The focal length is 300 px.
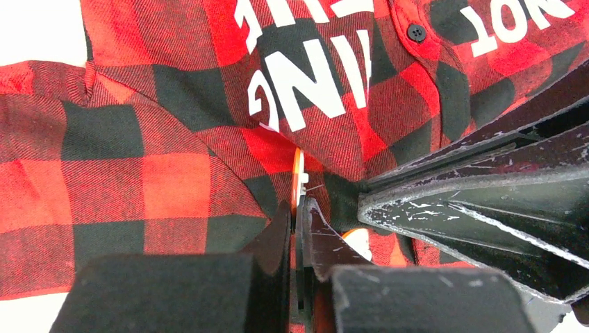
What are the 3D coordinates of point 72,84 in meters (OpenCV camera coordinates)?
(-0.112, -0.041, 0.147)

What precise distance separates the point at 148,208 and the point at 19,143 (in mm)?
66

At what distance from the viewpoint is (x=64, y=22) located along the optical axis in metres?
0.151

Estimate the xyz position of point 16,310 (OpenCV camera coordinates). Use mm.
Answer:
(-157, 80, 165)

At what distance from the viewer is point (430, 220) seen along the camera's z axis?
0.118m

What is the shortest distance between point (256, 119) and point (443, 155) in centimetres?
9.4

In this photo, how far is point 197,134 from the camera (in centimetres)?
15.6

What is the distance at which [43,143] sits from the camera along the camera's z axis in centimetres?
14.7

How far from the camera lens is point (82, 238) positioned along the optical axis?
6.47 inches

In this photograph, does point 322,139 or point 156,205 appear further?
point 156,205

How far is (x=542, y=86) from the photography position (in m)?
0.221

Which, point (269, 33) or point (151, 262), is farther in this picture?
point (269, 33)

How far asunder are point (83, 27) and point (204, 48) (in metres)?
0.060

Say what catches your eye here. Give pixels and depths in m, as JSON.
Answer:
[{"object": "brooch", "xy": [298, 170], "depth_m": 0.133}]

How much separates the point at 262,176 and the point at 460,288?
5.76 inches

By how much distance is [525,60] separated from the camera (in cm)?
22.2

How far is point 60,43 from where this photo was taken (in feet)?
0.497

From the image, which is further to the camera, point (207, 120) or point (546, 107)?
point (207, 120)
